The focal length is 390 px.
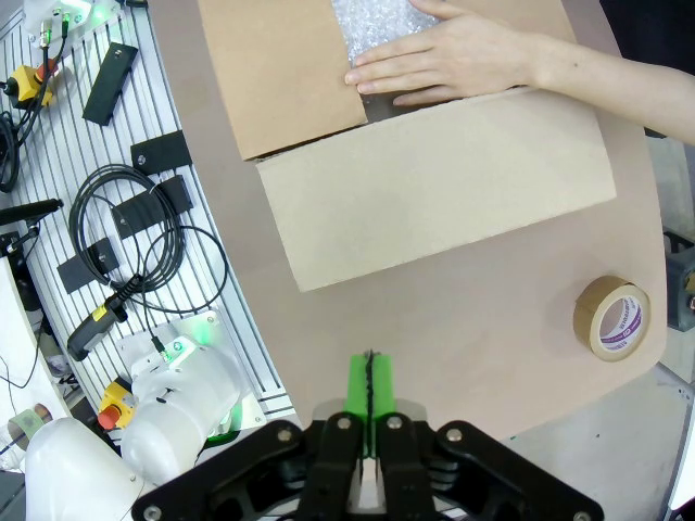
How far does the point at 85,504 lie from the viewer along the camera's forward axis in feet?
0.912

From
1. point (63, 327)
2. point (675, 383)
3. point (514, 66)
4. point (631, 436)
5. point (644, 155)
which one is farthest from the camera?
point (631, 436)

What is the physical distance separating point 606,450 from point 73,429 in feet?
7.364

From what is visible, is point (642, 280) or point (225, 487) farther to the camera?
point (642, 280)

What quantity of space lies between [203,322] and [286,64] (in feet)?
1.526

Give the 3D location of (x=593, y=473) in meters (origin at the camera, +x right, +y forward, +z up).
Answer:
(1.354, 1.627, -1.123)

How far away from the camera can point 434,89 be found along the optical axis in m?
0.325

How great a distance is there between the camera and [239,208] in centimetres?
44.9

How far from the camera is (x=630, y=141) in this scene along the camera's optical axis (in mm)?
412

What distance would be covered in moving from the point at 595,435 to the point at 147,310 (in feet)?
6.611

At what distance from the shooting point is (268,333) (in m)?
0.485

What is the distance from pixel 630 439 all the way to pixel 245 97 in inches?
91.25

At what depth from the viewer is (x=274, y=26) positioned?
30.5 centimetres

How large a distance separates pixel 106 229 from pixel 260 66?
0.472 metres

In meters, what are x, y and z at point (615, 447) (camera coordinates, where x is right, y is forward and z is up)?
(1.438, 1.581, -0.955)

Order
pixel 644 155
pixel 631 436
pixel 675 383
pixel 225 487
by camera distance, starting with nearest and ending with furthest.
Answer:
pixel 225 487 → pixel 644 155 → pixel 675 383 → pixel 631 436

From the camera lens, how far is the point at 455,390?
0.500 metres

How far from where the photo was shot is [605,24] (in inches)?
14.69

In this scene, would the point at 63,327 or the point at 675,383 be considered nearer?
the point at 63,327

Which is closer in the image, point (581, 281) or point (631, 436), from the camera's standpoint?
point (581, 281)

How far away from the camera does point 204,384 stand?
56.2 cm

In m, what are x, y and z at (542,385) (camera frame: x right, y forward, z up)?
(0.281, 0.497, -0.167)

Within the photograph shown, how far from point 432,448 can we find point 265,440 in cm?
4.9
